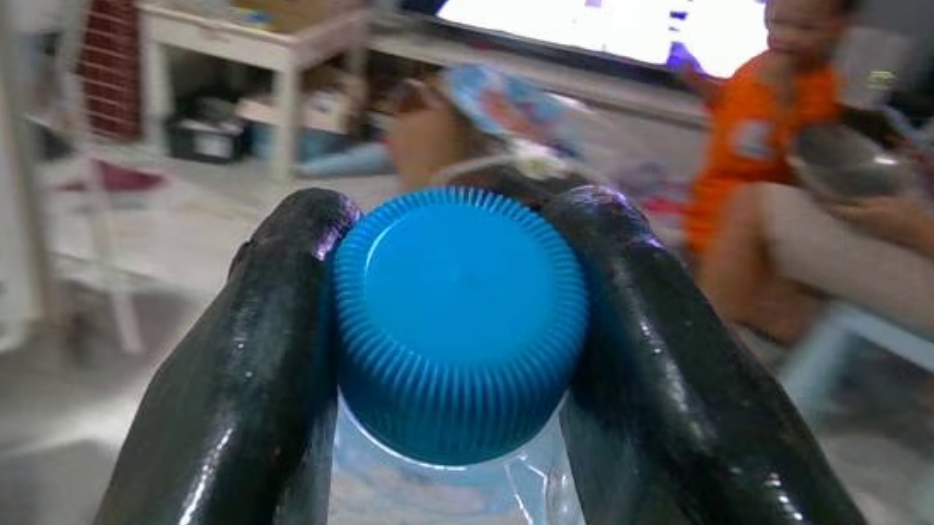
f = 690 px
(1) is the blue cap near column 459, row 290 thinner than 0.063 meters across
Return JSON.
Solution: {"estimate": true}
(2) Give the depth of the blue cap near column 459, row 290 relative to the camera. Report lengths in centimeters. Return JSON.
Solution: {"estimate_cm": 7.4}
